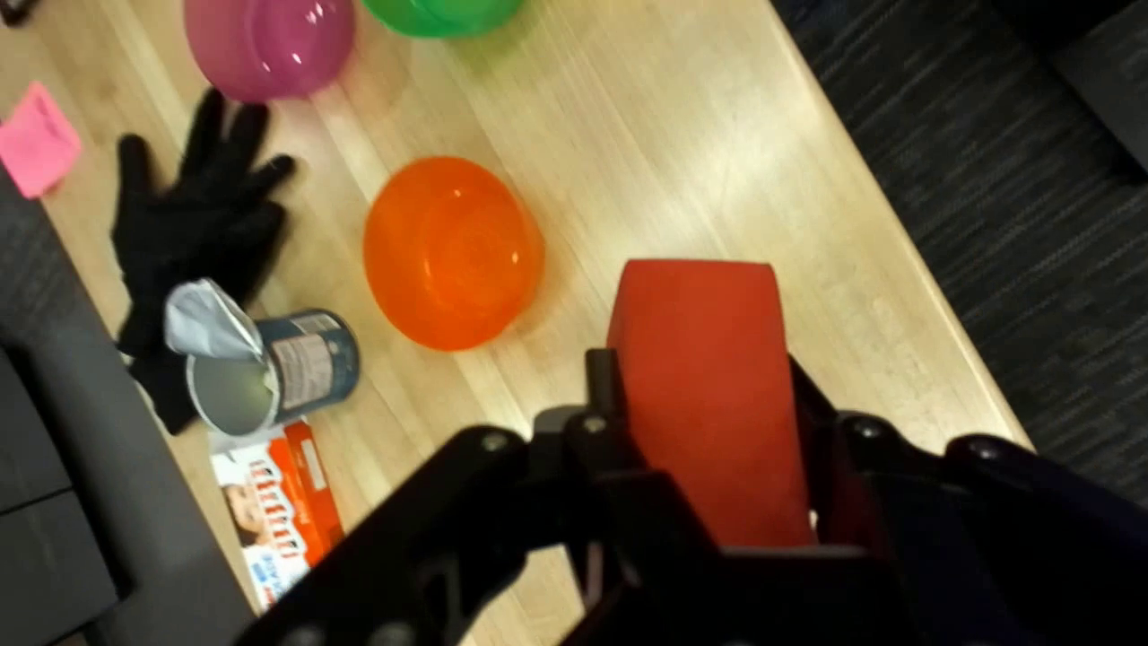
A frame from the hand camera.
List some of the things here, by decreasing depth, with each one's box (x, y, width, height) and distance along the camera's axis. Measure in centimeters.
1. pink sticky note: [0, 83, 82, 116]; 60.1 cm
2. kinder chocolate box: [211, 422, 133, 188]; 51.9 cm
3. black glove: [111, 90, 183, 343]; 51.1 cm
4. pink bowl: [185, 0, 169, 102]; 49.1 cm
5. orange bowl: [363, 157, 181, 194]; 46.6 cm
6. open tin can: [187, 310, 173, 125]; 45.6 cm

